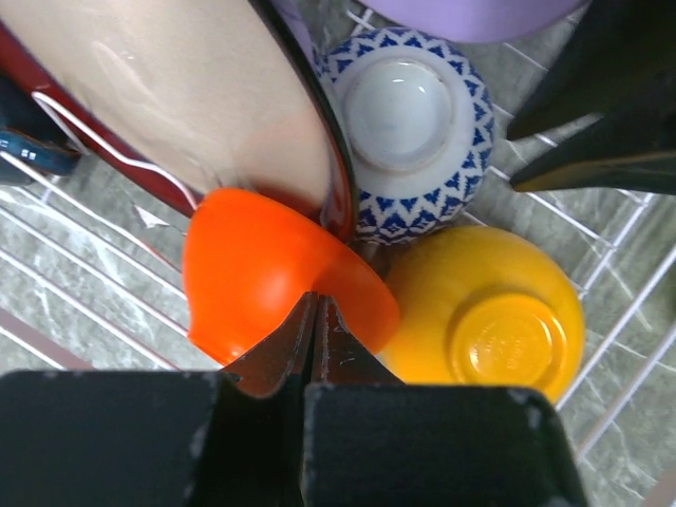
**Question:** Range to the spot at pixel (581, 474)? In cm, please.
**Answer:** 26.7

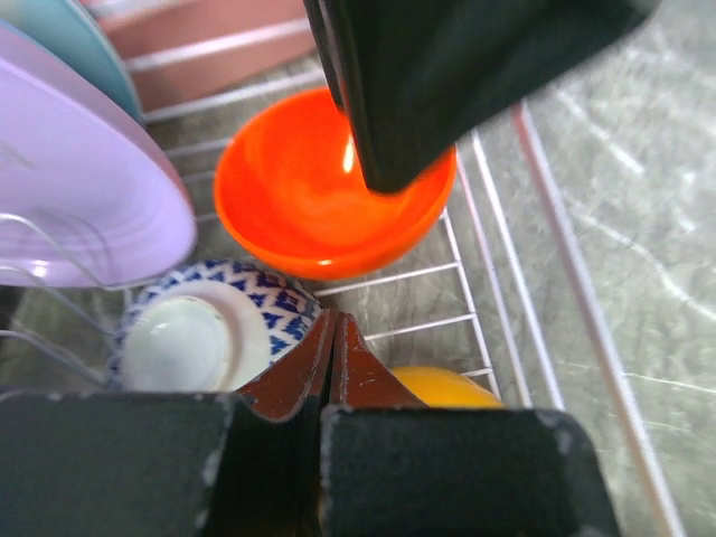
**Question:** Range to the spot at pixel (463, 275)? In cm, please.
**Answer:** 25.8

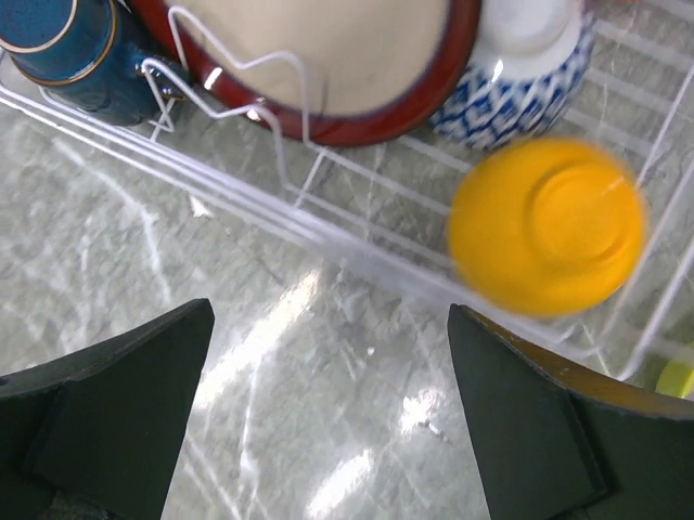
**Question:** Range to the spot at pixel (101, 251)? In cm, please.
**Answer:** 31.5

